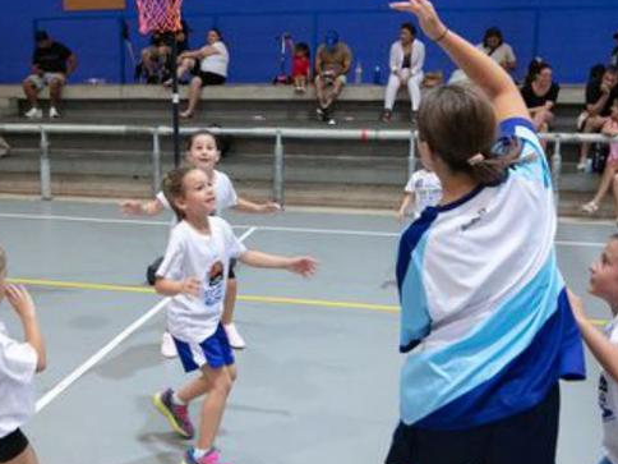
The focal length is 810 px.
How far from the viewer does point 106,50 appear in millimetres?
16309

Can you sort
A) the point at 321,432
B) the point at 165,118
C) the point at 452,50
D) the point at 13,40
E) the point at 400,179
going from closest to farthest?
the point at 452,50
the point at 321,432
the point at 400,179
the point at 165,118
the point at 13,40

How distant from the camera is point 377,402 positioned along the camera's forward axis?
4.38 m

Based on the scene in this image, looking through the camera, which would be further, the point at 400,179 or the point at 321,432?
the point at 400,179

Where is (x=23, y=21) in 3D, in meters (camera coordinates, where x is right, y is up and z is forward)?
(-5.98, 4.40, 16.53)

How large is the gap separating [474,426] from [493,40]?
11.0 metres

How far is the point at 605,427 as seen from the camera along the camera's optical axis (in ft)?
8.03

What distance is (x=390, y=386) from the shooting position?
4.60 meters

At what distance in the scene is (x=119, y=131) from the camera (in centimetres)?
1060

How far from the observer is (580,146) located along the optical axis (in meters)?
11.6

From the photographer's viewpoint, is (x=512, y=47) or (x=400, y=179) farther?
(x=512, y=47)

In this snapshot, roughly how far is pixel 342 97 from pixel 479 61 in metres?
11.9

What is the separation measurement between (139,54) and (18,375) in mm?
14563

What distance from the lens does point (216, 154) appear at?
488cm

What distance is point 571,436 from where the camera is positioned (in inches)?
157

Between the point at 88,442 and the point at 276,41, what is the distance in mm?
12843

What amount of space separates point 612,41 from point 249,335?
11299 millimetres

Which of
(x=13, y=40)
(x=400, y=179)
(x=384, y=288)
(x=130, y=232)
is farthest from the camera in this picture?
(x=13, y=40)

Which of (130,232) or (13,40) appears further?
(13,40)

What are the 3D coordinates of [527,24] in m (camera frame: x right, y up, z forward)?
(3.77, 3.61, 14.78)

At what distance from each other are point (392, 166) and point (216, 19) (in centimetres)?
679

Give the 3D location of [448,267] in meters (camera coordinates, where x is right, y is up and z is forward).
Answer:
(0.32, -0.09, 1.96)

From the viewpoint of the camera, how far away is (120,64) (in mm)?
16269
